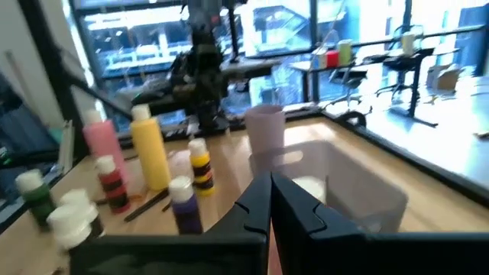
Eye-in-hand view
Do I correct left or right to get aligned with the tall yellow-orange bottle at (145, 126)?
Left
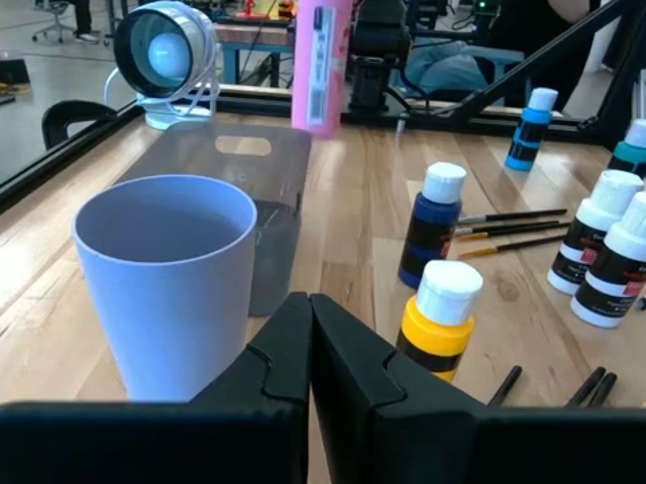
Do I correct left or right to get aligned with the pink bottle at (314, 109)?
Right
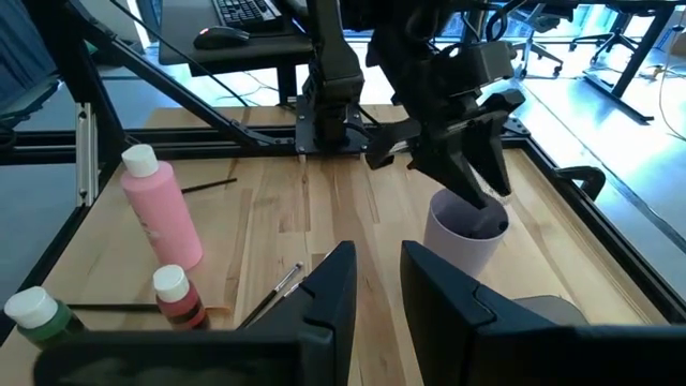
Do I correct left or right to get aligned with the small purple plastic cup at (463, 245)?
Right
